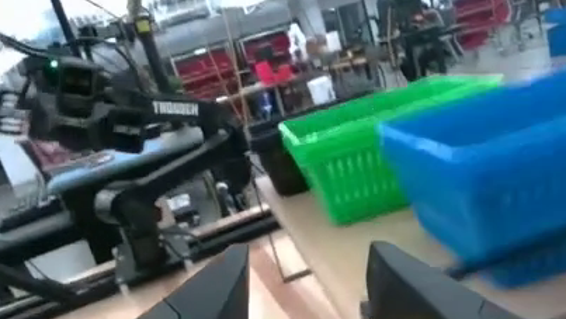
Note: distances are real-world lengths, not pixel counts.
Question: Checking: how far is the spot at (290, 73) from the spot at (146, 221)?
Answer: 331.1cm

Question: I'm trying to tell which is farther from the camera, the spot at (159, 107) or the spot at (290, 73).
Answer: the spot at (290, 73)

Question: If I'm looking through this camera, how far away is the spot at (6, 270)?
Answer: 67.3cm

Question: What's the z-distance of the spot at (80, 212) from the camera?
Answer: 109.9cm

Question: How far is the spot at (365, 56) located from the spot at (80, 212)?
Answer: 336.8cm

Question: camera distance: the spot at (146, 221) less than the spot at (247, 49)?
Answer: yes

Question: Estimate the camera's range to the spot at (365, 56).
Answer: 406.8cm

